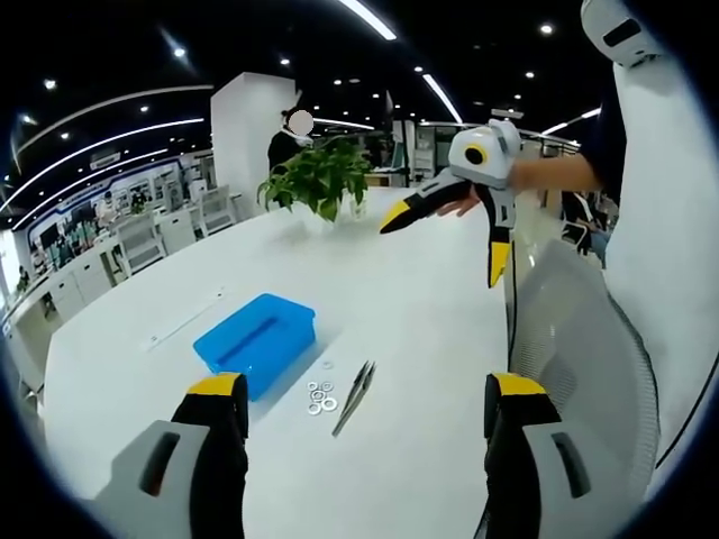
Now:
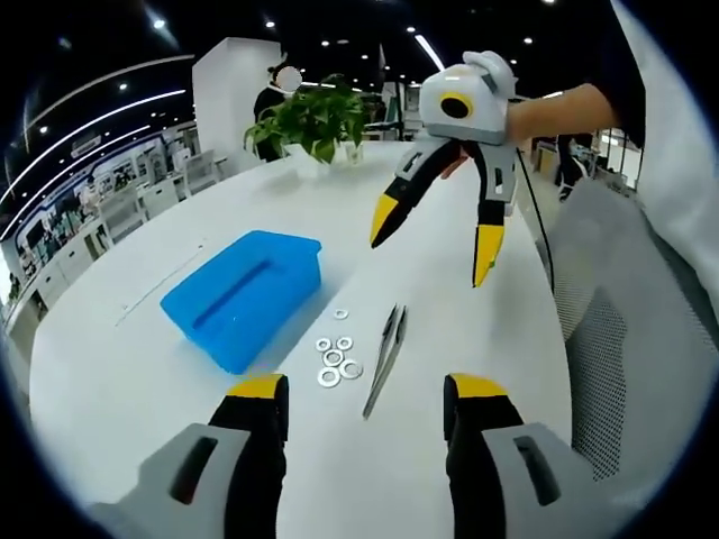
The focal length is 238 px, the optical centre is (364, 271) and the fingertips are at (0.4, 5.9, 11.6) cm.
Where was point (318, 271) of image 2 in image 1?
[313, 331]
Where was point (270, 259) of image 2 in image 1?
[277, 317]
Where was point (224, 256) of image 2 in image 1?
[242, 313]
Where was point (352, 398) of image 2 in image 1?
[327, 424]
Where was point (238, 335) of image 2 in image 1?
[253, 376]
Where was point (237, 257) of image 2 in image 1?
[252, 313]
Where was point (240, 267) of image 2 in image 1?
[254, 321]
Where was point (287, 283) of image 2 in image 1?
[288, 338]
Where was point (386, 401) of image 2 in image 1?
[351, 428]
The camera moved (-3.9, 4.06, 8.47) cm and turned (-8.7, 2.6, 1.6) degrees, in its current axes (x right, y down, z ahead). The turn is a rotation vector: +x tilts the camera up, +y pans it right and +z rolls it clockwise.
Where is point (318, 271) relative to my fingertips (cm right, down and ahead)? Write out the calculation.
Same point in image 1: (313, 331)
Lens distortion: too large to triangulate
Depth by eye ~ 27.3 cm
Right of the camera = (x - centre x) * depth / focal length = (318 - 364) * 27.3 / 238 = -5.3 cm
Down from the camera = (y - centre y) * depth / focal length = (271 - 271) * 27.3 / 238 = 0.0 cm
Offset = (right, down, depth) - fingertips = (-5.3, 0.0, 27.3) - (0.4, 5.9, 11.6) = (-5.7, -5.9, 15.7) cm
Between the fingers? no
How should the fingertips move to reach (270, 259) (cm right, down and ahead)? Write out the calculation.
Same point in image 1: (277, 317)
Lens distortion: too large to triangulate
Depth by eye ~ 31.4 cm
Right of the camera ~ -13.2 cm
Down from the camera ~ -1.6 cm
Offset = (right, down, depth) - fingertips = (-13.2, -1.6, 31.4) - (0.4, 5.9, 11.6) = (-13.6, -7.5, 19.8) cm
Between the fingers? no
